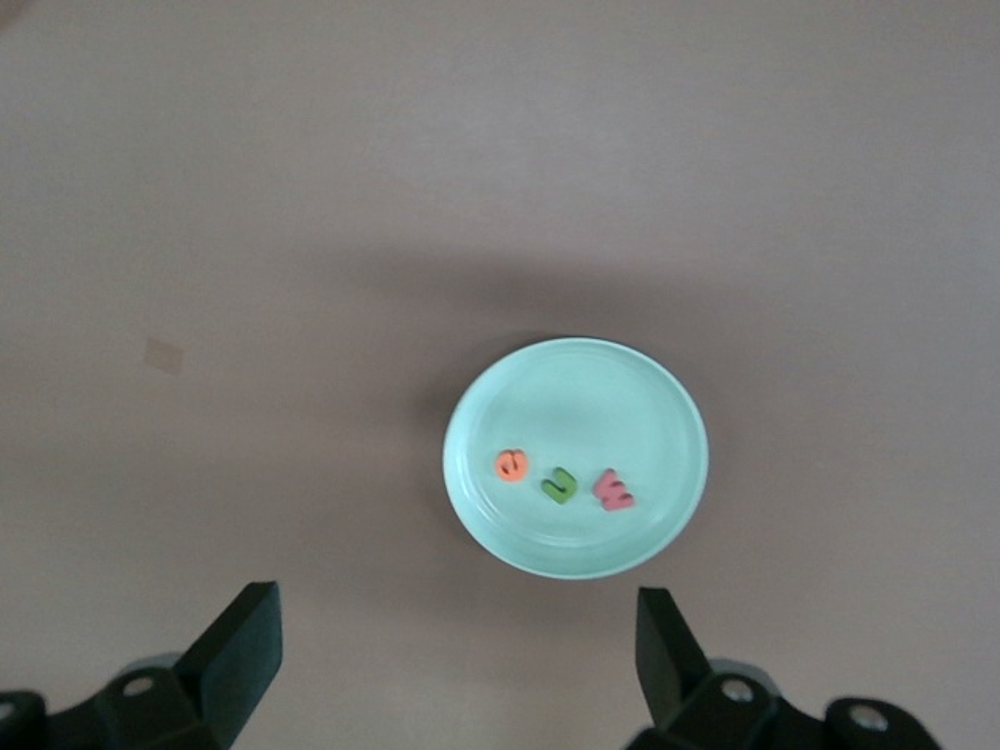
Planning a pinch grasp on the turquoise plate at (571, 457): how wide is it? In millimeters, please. The estimated width of the turquoise plate at (571, 457) is 197 mm.
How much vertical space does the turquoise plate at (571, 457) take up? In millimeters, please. The turquoise plate at (571, 457) rises 22 mm from the tabletop.
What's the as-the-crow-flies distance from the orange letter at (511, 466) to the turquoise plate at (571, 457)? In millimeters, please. The direct distance between the orange letter at (511, 466) and the turquoise plate at (571, 457) works out to 47 mm.
